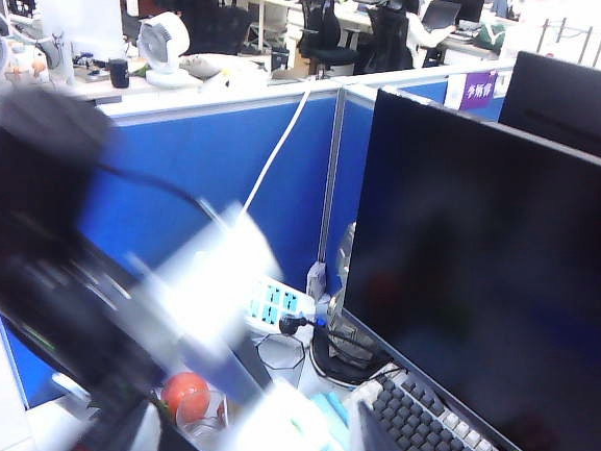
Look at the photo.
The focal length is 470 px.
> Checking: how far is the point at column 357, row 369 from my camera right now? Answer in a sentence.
The camera is 32.8 in from the point at column 357, row 369.
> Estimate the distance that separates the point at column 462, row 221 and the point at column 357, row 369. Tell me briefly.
Approximately 16.2 in.
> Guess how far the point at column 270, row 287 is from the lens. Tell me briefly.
Roughly 34.1 in from the viewpoint.
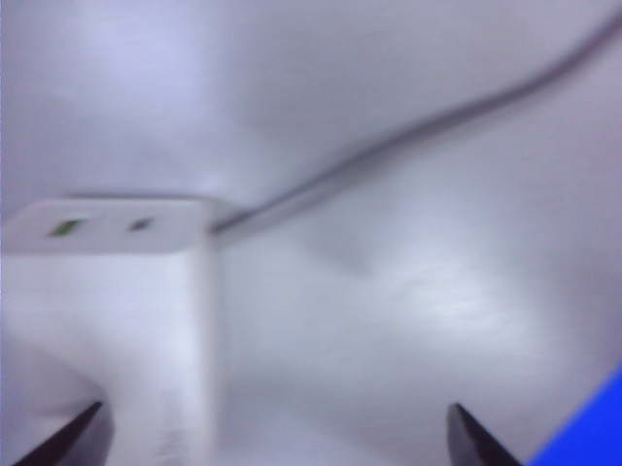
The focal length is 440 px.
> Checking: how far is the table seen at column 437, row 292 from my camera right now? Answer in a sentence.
The camera is 5.4 in from the table seen at column 437, row 292.
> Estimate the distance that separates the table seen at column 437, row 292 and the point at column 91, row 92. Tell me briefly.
Approximately 4.4 in.
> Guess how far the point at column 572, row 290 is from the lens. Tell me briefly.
Roughly 5.5 in from the viewpoint.
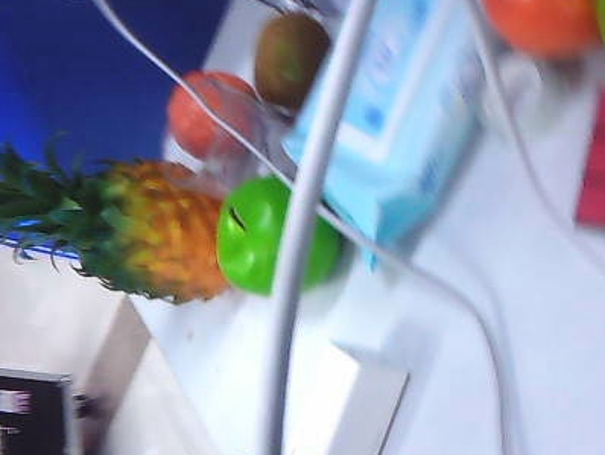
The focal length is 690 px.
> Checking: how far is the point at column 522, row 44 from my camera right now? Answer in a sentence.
The camera is 12.9 in from the point at column 522, row 44.
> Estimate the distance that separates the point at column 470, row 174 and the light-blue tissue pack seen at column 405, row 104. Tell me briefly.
Approximately 2.2 in.
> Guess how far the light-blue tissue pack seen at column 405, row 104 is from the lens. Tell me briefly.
Roughly 15.2 in from the viewpoint.
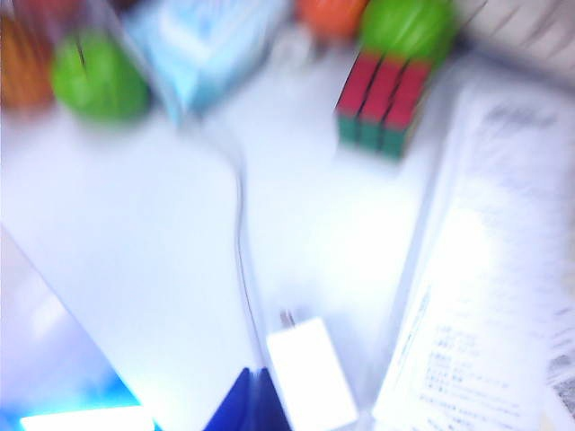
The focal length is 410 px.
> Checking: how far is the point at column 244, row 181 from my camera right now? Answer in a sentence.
The camera is 14.5 in from the point at column 244, row 181.
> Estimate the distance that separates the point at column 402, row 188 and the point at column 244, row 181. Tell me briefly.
Approximately 5.4 in.
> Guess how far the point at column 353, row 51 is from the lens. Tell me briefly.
Roughly 15.5 in from the viewpoint.
